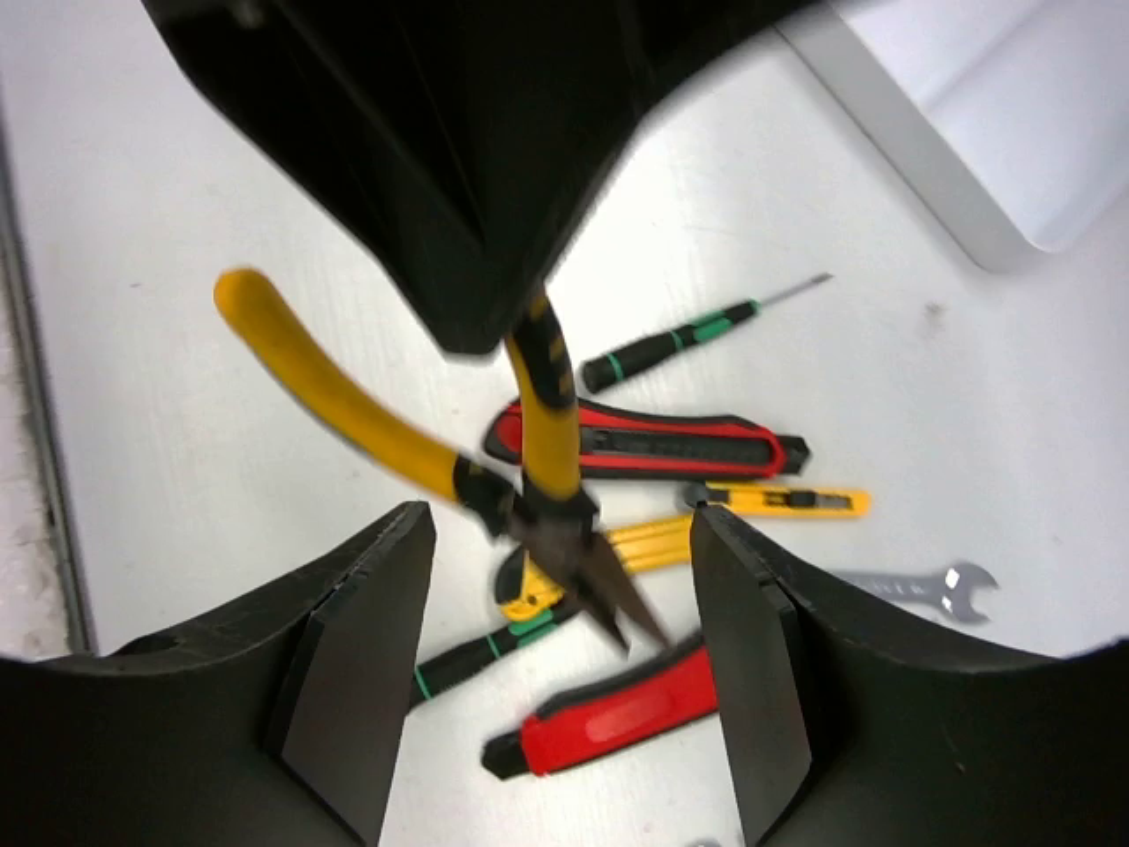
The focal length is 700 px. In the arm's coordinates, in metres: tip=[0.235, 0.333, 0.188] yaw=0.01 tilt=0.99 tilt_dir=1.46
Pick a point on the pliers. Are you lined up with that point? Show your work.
Pliers: at (530, 468)
Spot straight below the gripper: (547, 516)
Error right in the picture ≈ -0.005 m
Error up in the picture ≈ 0.011 m
Picture right, in the arm's axes = (cos(yaw), sin(yaw)) = (cos(0.01), sin(0.01)) = (1.000, 0.010)
Picture up, in the arm's axes = (-sin(yaw), cos(yaw)) = (-0.010, 1.000)
Move = error right * picture right + error up * picture up = -0.005 * (1.000, 0.010) + 0.011 * (-0.010, 1.000) = (-0.005, 0.011) m
New position = tip + move = (0.235, 0.333) + (-0.005, 0.011) = (0.230, 0.344) m
Length of the move = sqrt((-0.005)^2 + 0.011^2) = 0.012 m
Lined up (within 0.02 m)? 0.012 < 0.02, so yes
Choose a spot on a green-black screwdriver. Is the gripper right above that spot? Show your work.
Green-black screwdriver: at (688, 339)
Spot straight below the gripper: (547, 516)
Error right in the picture ≈ 0.092 m
Error up in the picture ≈ 0.083 m
Picture right, in the arm's axes = (cos(yaw), sin(yaw)) = (cos(0.01), sin(0.01)) = (1.000, 0.010)
Picture up, in the arm's axes = (-sin(yaw), cos(yaw)) = (-0.010, 1.000)
Move = error right * picture right + error up * picture up = 0.092 * (1.000, 0.010) + 0.083 * (-0.010, 1.000) = (0.091, 0.084) m
New position = tip + move = (0.235, 0.333) + (0.091, 0.084) = (0.326, 0.417) m
Length of the move = sqrt(0.091^2 + 0.084^2) = 0.124 m
Lined up (within 0.02 m)? 0.124 >= 0.02, so no
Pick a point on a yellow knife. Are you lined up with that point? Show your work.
Yellow knife: at (785, 503)
Spot straight below the gripper: (547, 516)
Error right in the picture ≈ 0.143 m
Error up in the picture ≈ 0.003 m
Picture right, in the arm's axes = (cos(yaw), sin(yaw)) = (cos(0.01), sin(0.01)) = (1.000, 0.010)
Picture up, in the arm's axes = (-sin(yaw), cos(yaw)) = (-0.010, 1.000)
Move = error right * picture right + error up * picture up = 0.143 * (1.000, 0.010) + 0.003 * (-0.010, 1.000) = (0.143, 0.004) m
New position = tip + move = (0.235, 0.333) + (0.143, 0.004) = (0.378, 0.337) m
Length of the move = sqrt(0.143^2 + 0.004^2) = 0.143 m
Lined up (within 0.02 m)? 0.143 >= 0.02, so no
